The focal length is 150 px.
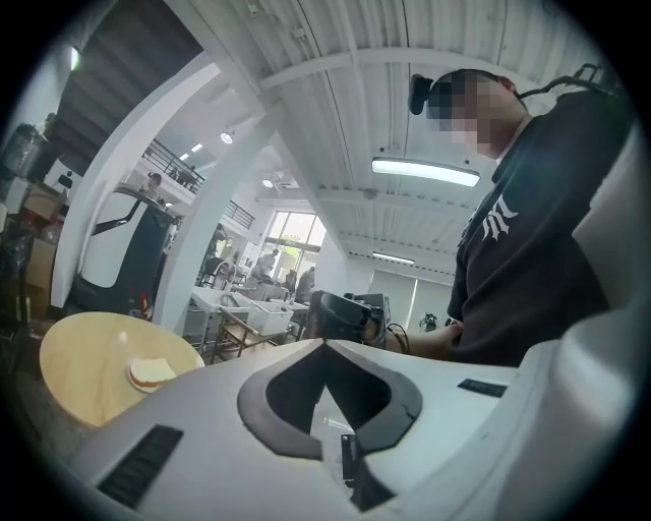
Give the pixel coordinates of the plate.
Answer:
[145,389]

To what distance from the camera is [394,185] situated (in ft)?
6.41

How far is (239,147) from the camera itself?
3.265 feet

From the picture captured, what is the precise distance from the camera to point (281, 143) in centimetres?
149.4

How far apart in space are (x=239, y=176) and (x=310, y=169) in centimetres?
129.8

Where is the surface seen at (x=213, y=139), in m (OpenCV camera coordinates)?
(-4.255, -4.577, 4.041)

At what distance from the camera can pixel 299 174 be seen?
1986 mm

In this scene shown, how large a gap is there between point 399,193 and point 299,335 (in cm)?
285.1

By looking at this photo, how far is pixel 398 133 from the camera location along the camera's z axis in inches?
47.73

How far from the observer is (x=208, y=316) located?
864mm

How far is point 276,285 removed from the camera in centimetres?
267.6

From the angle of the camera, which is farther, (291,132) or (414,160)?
(291,132)

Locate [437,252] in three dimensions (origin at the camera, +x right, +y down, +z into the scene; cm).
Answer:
(278.4, -23.0, 336.5)

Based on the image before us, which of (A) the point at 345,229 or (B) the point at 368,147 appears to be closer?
(B) the point at 368,147

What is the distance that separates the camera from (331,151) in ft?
5.58

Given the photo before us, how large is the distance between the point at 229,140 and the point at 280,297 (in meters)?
5.80

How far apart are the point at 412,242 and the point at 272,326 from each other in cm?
349.8

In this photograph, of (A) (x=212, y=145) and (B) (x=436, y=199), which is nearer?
(B) (x=436, y=199)
